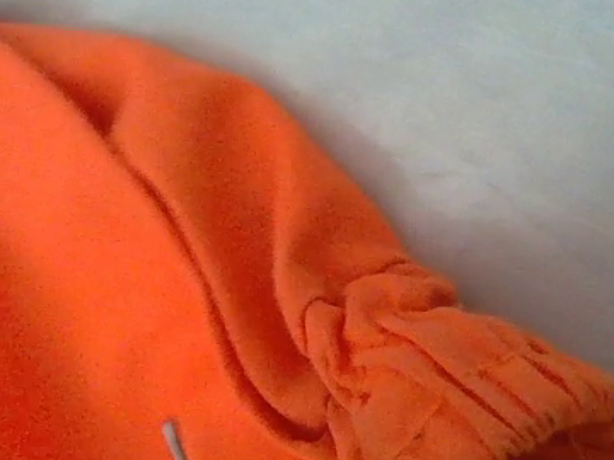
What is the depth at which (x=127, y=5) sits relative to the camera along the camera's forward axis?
12.6 cm

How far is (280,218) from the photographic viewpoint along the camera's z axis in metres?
0.105

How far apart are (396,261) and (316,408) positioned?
0.086ft

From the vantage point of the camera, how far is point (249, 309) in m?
0.107

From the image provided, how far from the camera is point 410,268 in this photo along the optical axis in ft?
0.322

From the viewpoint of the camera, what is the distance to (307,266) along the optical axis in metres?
0.101

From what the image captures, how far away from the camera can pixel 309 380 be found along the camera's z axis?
105mm

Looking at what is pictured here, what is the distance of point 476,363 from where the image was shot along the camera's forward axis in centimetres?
7.8

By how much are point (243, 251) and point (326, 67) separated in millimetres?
32

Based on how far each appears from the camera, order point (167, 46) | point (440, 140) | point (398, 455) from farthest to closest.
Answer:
1. point (167, 46)
2. point (440, 140)
3. point (398, 455)

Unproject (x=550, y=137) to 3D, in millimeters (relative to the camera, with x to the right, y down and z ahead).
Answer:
(33, -13, 90)

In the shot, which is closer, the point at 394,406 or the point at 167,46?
the point at 394,406

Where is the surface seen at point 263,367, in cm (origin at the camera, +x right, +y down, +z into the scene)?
(-0.7, 2.2, 10.6)

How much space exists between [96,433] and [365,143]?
0.077m

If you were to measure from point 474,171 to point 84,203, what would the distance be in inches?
2.73

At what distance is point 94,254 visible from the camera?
12.6 cm

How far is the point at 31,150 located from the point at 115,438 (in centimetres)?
5.6

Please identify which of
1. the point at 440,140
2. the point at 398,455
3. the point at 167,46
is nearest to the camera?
the point at 398,455

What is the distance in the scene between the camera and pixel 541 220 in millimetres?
93

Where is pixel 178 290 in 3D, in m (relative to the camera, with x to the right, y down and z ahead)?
(-0.021, 0.010, 0.117)

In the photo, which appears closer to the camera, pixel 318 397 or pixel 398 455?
pixel 398 455

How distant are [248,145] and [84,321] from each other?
0.160 ft

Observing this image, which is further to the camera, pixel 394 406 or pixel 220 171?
pixel 220 171
